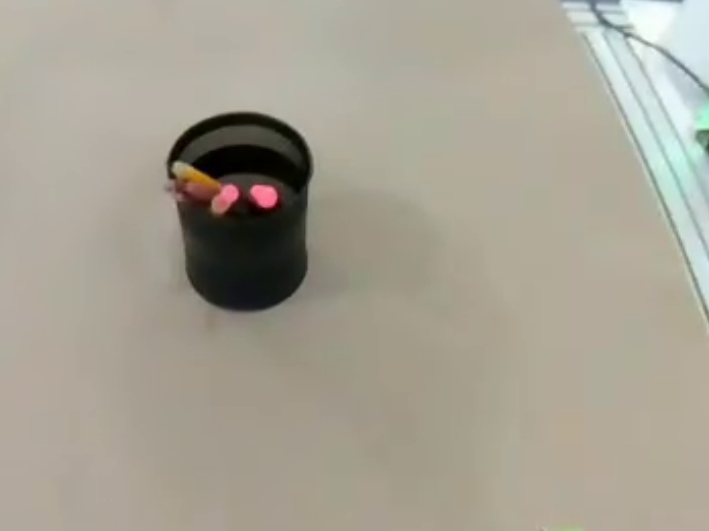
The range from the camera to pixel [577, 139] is 0.588 metres.
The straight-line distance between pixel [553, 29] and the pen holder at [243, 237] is 0.418 metres.
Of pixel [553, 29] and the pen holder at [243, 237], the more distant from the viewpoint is pixel [553, 29].
